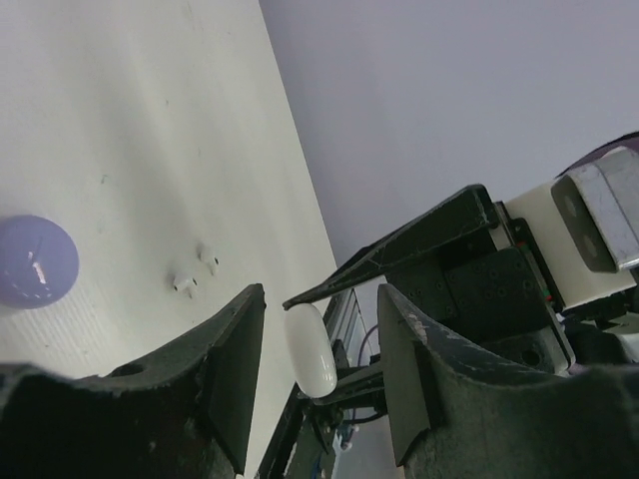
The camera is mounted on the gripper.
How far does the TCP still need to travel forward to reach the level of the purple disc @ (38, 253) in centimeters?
4.2 cm
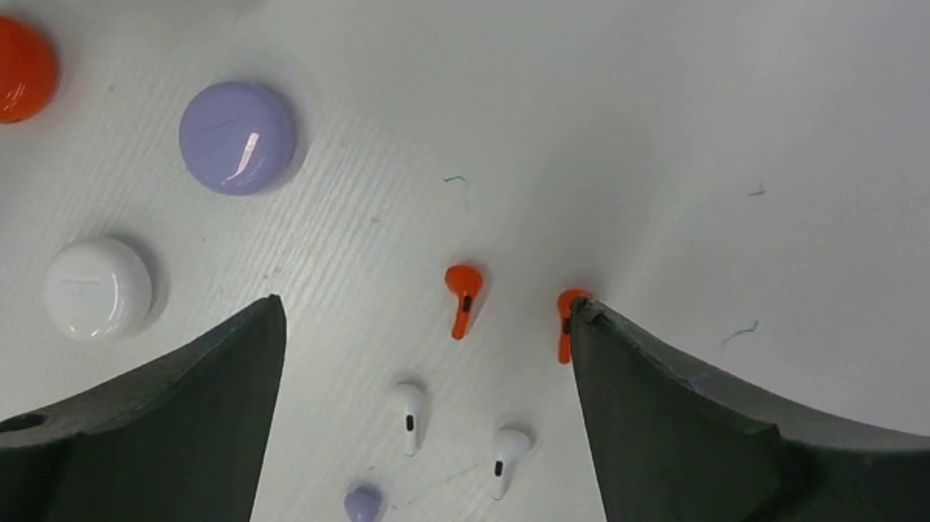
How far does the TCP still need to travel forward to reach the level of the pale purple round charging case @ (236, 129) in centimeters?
11.5 cm
